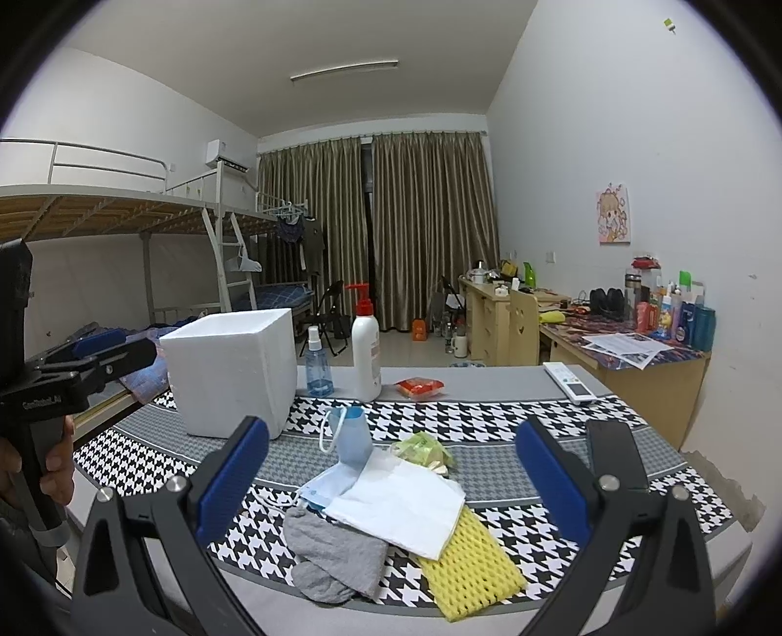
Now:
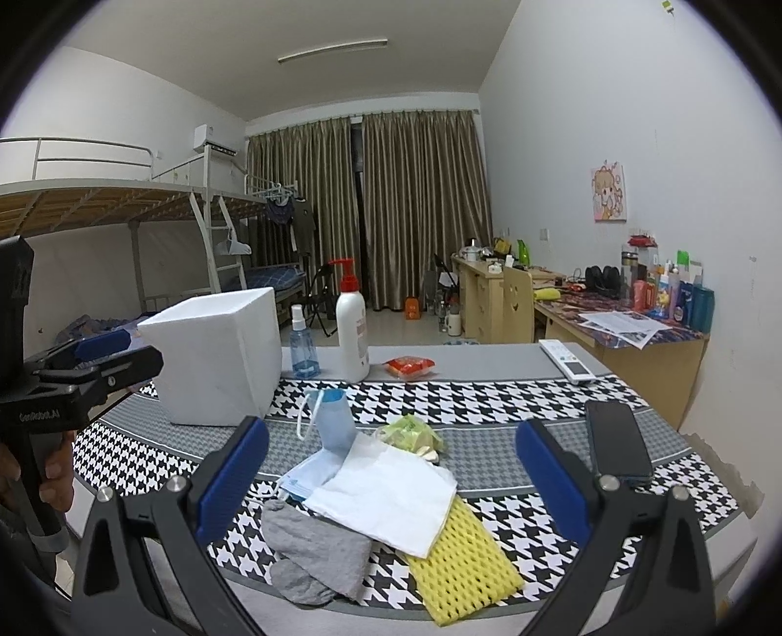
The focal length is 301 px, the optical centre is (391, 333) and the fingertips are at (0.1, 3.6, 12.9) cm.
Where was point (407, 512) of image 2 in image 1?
[419, 518]
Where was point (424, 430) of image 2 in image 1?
[436, 446]
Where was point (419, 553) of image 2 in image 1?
[431, 555]
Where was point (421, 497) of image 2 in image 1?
[432, 506]
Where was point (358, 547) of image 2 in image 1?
[376, 550]
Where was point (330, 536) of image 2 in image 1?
[349, 540]
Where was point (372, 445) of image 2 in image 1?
[387, 460]
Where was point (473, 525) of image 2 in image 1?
[480, 531]
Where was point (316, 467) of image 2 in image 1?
[334, 479]
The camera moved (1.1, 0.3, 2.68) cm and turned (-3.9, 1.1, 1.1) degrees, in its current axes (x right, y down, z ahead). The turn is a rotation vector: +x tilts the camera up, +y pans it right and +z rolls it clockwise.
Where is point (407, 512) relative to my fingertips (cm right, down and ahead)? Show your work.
In image 1: (419, 518)
Lens distortion: too large to triangulate
Estimated depth: about 21.0 cm
Right of the camera: about 1.2 cm
Down from the camera: about 14.3 cm
From the fingertips = (right, down, depth) - fingertips = (1.2, 14.3, 21.0) - (0.1, 3.6, 12.9) = (1.1, 10.7, 8.1) cm
Would closing now pinch that exact spot? no
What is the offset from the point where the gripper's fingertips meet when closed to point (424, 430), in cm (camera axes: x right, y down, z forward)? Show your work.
In image 1: (436, 446)
Lens distortion: small
With the camera's turn undone = (436, 446) rotated by (3.9, -1.1, -1.1) degrees = (431, 422)
Shift in y = 422 - 430 = -8 px, too small to triangulate
Estimated depth: about 29.7 cm
Right of the camera: about 3.4 cm
Down from the camera: about 10.0 cm
From the fingertips = (right, down, depth) - fingertips = (3.4, 10.0, 29.7) - (0.1, 3.6, 12.9) = (3.3, 6.4, 16.8) cm
Would closing now pinch that exact spot? no
